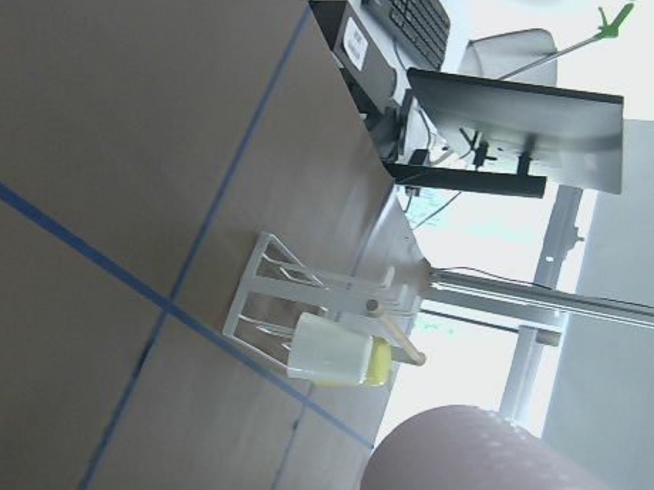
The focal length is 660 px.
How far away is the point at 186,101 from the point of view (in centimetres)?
63.1

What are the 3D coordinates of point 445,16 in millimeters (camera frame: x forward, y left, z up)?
(1481, -263, 508)

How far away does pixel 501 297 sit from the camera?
1405 mm

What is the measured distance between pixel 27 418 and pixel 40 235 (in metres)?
0.148

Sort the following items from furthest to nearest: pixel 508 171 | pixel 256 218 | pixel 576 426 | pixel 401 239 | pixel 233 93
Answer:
pixel 576 426
pixel 508 171
pixel 401 239
pixel 256 218
pixel 233 93

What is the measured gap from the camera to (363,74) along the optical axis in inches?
41.35

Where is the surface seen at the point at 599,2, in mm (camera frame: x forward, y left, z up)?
(2281, -931, 831)

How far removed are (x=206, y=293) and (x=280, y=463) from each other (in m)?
0.364

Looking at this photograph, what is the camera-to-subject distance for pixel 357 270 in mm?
1075

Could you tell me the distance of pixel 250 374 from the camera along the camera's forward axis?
32.63 inches

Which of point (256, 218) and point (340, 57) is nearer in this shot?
point (256, 218)

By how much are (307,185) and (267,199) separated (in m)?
0.099

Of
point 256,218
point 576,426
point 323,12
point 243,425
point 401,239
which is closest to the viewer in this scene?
point 256,218

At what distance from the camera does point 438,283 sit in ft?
4.706

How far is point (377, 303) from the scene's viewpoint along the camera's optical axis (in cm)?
69.0

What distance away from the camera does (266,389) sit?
87.6 centimetres

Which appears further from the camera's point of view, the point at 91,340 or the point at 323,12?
the point at 323,12

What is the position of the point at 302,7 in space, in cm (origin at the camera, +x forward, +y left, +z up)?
(78.5, 2.9, 28.0)

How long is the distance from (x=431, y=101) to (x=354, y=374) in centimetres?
54.7

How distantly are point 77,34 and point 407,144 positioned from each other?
1.016 metres

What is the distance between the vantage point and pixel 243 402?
2.712 ft

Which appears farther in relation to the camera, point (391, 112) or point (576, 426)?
point (576, 426)

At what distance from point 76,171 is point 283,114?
31.8cm
